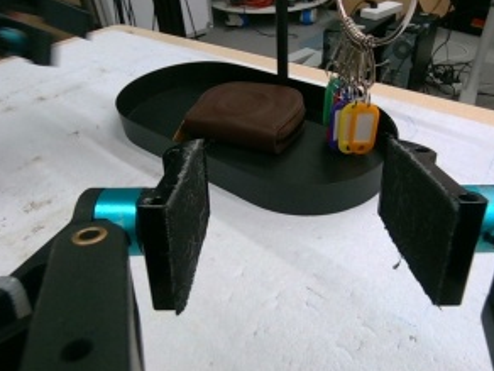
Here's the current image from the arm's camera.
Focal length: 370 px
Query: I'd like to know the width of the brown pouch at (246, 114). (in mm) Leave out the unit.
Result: 109
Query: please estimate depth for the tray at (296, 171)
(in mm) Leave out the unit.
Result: 316
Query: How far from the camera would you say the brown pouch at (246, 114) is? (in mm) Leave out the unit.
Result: 343
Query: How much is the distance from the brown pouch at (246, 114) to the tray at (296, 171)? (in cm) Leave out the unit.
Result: 7.6
